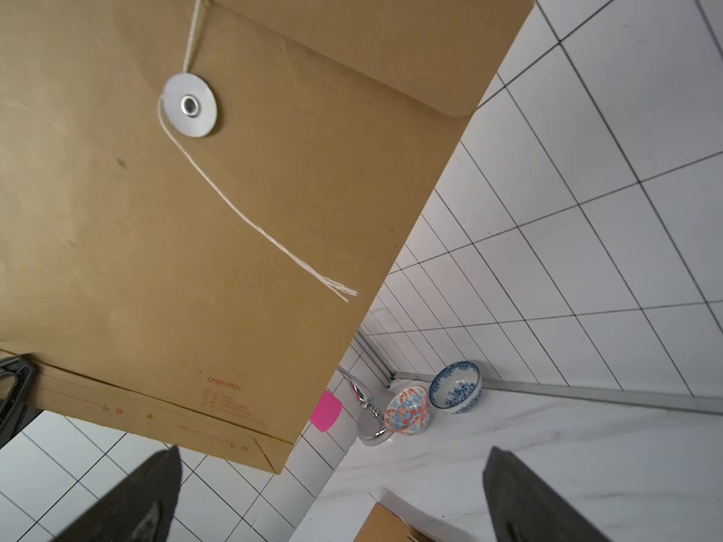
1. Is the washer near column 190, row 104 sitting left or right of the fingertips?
left
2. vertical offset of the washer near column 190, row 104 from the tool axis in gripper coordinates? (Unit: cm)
up 9.2
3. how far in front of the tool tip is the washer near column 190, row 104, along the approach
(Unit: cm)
11.3
